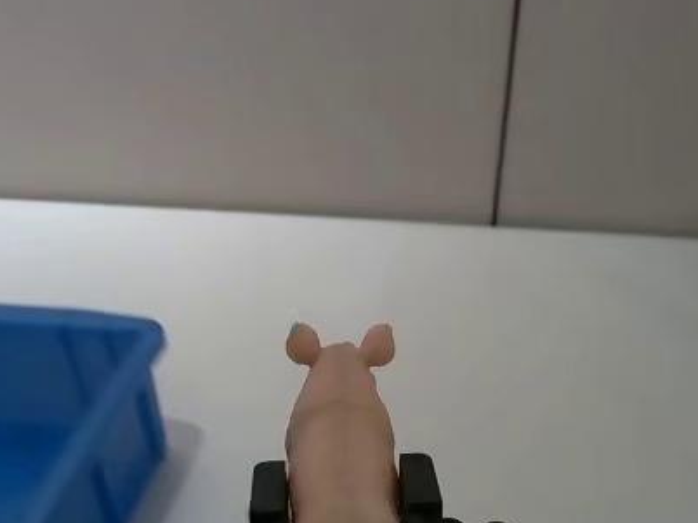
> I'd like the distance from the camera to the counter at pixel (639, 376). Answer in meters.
I'd estimate 0.391 m.
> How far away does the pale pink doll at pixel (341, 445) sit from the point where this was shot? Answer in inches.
It's 6.4 in away.
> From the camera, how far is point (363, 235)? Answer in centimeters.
The camera is 52.5 cm from point (363, 235).
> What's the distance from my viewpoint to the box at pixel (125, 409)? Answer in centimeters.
Around 28.1 cm.
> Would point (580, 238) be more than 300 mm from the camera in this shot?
yes
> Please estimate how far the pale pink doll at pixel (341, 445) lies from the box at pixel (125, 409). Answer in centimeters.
About 15.1 cm apart.
